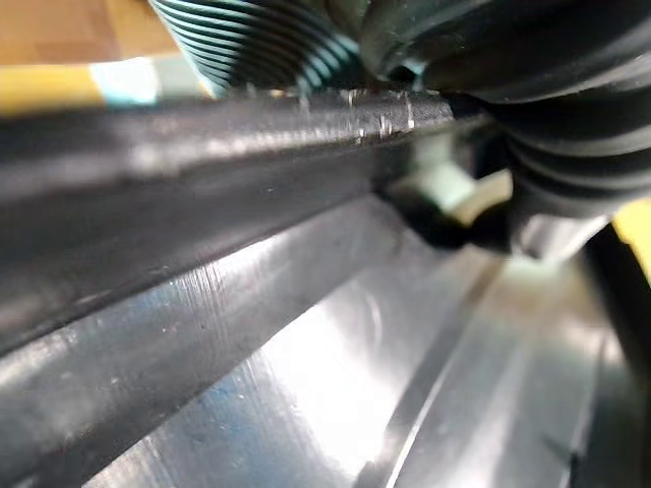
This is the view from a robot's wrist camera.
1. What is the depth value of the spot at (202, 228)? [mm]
Approximately 53mm
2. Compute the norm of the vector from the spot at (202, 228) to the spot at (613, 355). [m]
Approximately 0.171m
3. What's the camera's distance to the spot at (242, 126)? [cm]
Approximately 4.4cm
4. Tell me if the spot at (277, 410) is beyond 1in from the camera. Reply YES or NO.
YES
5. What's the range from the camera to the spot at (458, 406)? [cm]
Approximately 8.1cm
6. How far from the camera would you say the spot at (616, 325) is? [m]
Approximately 0.147m
